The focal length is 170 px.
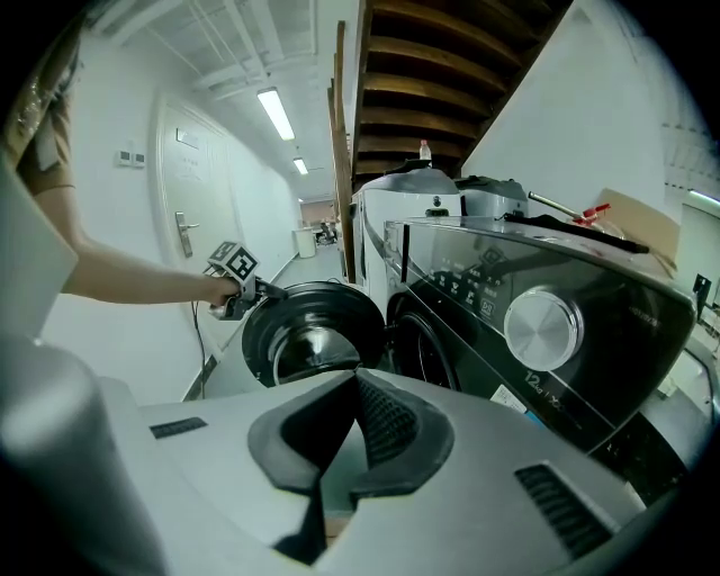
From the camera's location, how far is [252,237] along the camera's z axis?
2.022 meters

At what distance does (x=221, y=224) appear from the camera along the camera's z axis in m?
1.380

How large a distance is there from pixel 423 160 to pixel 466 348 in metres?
0.885

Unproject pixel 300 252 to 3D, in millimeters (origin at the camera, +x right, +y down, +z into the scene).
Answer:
(-1377, -803, 3974)

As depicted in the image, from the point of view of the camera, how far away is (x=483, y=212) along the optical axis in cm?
93.7

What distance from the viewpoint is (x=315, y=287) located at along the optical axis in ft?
1.521

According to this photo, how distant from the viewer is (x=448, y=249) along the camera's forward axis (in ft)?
0.697

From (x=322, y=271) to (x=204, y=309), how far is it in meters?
1.894

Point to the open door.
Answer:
(309, 331)

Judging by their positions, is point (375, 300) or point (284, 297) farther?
point (375, 300)

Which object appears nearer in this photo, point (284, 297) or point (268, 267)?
point (284, 297)

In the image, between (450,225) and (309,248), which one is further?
(309,248)

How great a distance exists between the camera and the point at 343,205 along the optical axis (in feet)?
5.421

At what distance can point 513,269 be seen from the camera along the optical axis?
0.122 m

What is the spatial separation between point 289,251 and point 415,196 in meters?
3.423

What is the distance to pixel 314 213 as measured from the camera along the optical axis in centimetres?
406.5

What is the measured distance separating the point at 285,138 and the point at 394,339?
3.038 meters

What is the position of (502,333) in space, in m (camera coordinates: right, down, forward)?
(0.143, 0.048, 0.135)
